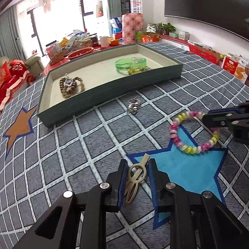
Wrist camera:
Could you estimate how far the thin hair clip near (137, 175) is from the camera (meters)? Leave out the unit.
0.119
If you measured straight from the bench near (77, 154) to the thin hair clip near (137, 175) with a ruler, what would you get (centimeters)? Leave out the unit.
8.0
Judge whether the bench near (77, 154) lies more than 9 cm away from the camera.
yep
